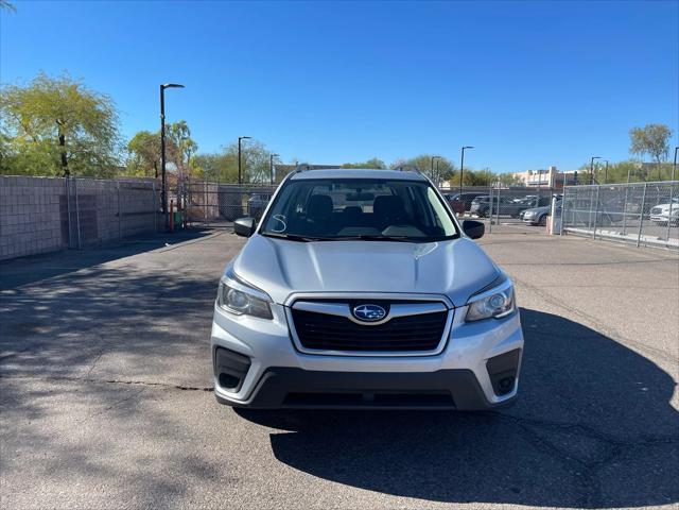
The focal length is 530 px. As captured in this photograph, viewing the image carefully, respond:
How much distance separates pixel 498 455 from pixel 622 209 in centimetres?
1692

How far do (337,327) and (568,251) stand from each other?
1372 centimetres

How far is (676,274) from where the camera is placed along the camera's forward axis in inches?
420

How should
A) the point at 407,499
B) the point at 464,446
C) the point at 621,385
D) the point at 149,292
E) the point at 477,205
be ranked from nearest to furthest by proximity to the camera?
1. the point at 407,499
2. the point at 464,446
3. the point at 621,385
4. the point at 149,292
5. the point at 477,205

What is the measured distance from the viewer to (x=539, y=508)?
2814 millimetres

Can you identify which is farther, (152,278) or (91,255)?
(91,255)

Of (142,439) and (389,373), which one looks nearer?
(389,373)

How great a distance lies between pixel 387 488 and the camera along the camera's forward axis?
9.81ft

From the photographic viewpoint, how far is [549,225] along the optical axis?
21.9 metres

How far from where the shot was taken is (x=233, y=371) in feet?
10.2

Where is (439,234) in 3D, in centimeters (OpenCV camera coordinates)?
(84, -17, 443)

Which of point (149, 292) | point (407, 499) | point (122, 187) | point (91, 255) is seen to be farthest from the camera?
point (122, 187)

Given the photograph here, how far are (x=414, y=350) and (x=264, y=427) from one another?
135cm

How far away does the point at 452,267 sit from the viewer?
3.46 meters

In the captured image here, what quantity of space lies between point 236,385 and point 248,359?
0.21 meters

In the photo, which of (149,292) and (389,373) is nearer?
(389,373)

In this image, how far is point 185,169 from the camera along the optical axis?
55.0 meters

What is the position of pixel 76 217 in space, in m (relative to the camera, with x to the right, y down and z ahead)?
(-7.35, -1.05, 14.73)

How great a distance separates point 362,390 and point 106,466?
1.63 metres

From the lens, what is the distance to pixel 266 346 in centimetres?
299

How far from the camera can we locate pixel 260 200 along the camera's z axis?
2856cm

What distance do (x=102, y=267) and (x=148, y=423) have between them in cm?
830

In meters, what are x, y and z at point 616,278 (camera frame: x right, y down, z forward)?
(5.34, 0.46, 10.12)
